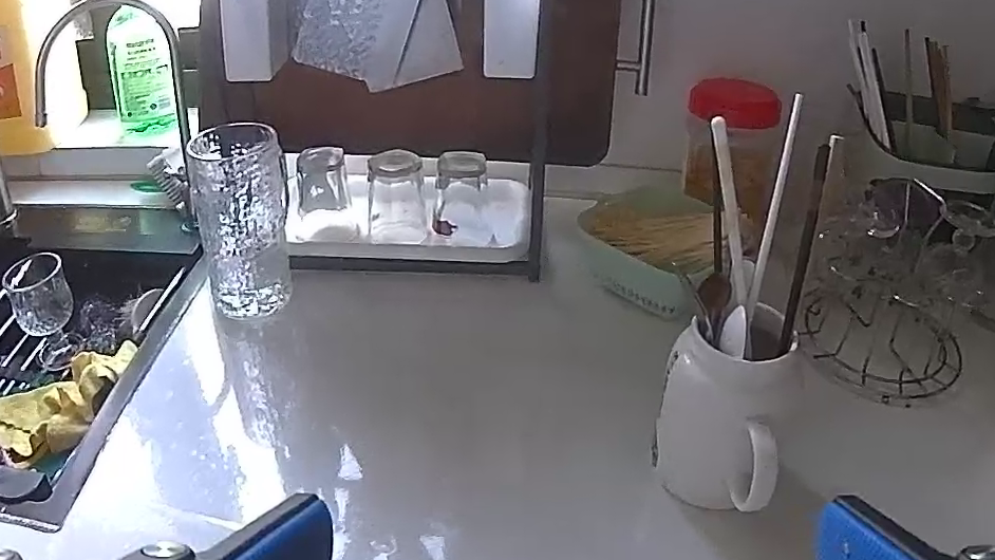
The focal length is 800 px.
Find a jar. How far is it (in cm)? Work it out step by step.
Location: (751, 112)
Endpoints: (686, 147), (776, 156)
Span in the image = √((776 - 686)² + (156 - 147)²) = 90 px
Actual span ≈ 9.0 cm
Depth = focal length × actual span / span in the image = 800 × 9.0 / 90 = 80.0 cm
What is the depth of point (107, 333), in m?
0.706
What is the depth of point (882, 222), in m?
0.652
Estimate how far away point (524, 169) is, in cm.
86.2
